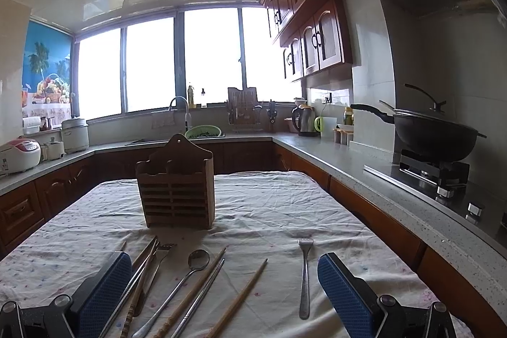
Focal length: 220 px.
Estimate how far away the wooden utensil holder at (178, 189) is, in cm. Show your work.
Physical size: about 19.3 cm
Edge pixels: (175, 134), (175, 226)
Size in the image = 226 - 134 = 92 px
Depth = focal length * physical size / size in the image = 220 * 19.3 / 92 = 46.2 cm
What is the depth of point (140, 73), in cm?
210.3
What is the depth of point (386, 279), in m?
0.234
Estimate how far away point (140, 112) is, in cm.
216.6
